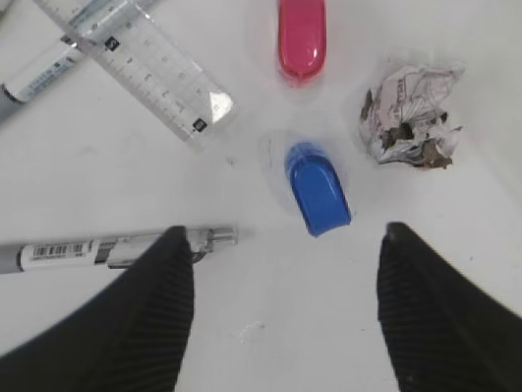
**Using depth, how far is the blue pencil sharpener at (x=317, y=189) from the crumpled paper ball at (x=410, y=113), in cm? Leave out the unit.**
4.8

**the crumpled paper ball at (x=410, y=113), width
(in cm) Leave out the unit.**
3.8

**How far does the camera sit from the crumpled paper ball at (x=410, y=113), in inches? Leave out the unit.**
7.6

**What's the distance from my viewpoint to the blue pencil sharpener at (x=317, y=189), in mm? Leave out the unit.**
190

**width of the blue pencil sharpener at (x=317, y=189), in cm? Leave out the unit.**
1.8

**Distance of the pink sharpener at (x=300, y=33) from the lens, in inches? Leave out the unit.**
7.3

